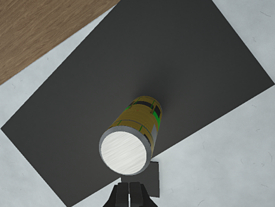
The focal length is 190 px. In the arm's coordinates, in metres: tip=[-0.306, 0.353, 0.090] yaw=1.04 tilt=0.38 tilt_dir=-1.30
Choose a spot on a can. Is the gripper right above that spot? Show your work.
Can: at (132, 137)
Going straight down, the gripper lands at: (146, 145)
Error right in the image ≈ -0.012 m
Error up in the image ≈ 0.008 m
Image right, in the arm's axes = (cos(yaw), sin(yaw)) = (cos(1.04), sin(1.04)) = (0.506, 0.862)
Image up, in the arm's axes = (-sin(yaw), cos(yaw)) = (-0.862, 0.506)
Move = error right × image right + error up × image up = -0.012 × (0.506, 0.862) + 0.008 × (-0.862, 0.506) = (-0.013, -0.006) m
New position = tip + move = (-0.306, 0.353) + (-0.013, -0.006) = (-0.319, 0.347) m
Length of the move = √((-0.013)² + (-0.006)²) = 0.014 m
Lined up (within 0.02 m)? 0.014 < 0.02, so yes
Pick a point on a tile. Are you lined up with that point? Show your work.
Tile: at (146, 178)
Going straight down, the gripper lands at: (146, 145)
Error right in the image ≈ -0.019 m
Error up in the image ≈ -0.133 m
Image right, in the arm's axes = (cos(yaw), sin(yaw)) = (cos(1.04), sin(1.04)) = (0.506, 0.862)
Image up, in the arm's axes = (-sin(yaw), cos(yaw)) = (-0.862, 0.506)
Move = error right × image right + error up × image up = -0.019 × (0.506, 0.862) + (-0.133) × (-0.862, 0.506) = (0.105, -0.084) m
New position = tip + move = (-0.306, 0.353) + (0.105, -0.084) = (-0.201, 0.269) m
Length of the move = √(0.105² + (-0.084)²) = 0.134 m
Lined up (within 0.02 m)? 0.134 ≥ 0.02, so no
